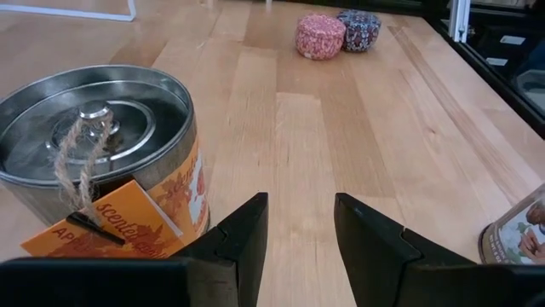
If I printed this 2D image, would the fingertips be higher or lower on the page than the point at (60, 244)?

higher

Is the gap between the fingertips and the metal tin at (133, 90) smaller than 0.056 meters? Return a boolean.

false

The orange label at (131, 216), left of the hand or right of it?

left

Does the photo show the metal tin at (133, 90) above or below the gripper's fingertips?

above

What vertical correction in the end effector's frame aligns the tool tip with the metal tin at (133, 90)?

0.041 meters up

